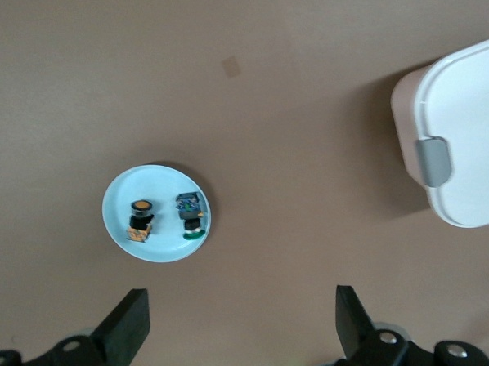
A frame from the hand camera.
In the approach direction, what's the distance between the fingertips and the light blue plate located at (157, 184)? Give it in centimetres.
Around 39 cm forward.
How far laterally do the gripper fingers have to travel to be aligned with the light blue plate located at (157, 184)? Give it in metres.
Maybe 0.18 m to the left.
